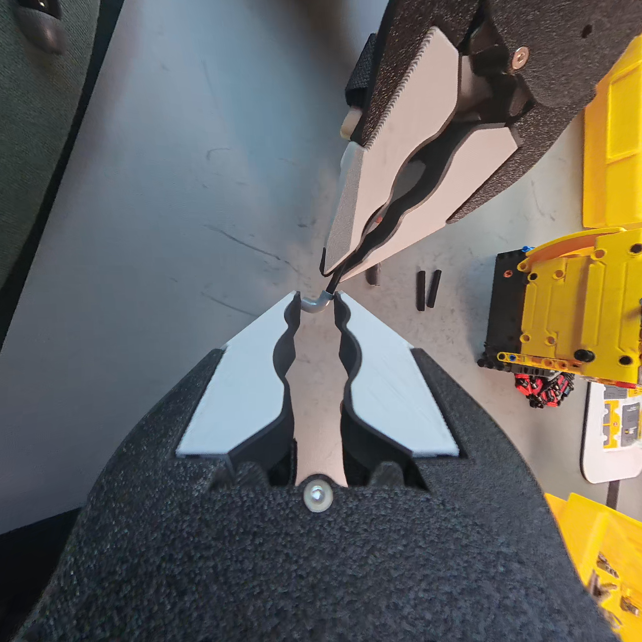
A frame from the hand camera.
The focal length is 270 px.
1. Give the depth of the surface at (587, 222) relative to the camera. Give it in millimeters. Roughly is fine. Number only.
297
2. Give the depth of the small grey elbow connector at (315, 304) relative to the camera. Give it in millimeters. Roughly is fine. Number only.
153
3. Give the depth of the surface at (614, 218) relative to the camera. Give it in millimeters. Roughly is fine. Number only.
267
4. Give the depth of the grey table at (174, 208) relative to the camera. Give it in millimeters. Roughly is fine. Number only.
142
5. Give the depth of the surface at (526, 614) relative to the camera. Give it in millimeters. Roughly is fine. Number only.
39
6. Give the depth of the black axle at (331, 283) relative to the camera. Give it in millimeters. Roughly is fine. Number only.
152
